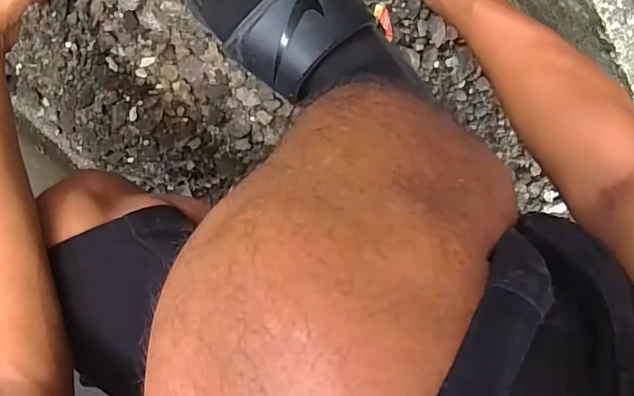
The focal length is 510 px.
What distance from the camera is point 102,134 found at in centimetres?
50.7

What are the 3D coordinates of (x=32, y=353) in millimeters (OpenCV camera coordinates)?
(-149, 86, 230)

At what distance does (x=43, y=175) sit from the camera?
45.1 centimetres

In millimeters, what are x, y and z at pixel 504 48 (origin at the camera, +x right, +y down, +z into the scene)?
(140, -108, 346)

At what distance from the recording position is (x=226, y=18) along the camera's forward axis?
424 millimetres

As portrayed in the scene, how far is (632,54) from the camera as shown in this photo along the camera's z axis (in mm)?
330

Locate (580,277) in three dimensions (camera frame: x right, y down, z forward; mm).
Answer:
(91, 29, 157)

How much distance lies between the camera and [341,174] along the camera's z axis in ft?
0.494

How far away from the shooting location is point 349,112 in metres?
0.189

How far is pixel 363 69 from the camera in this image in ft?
1.522

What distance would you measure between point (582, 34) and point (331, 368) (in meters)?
0.384

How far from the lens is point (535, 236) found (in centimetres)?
17.9

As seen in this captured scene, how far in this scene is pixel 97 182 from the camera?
1.060ft
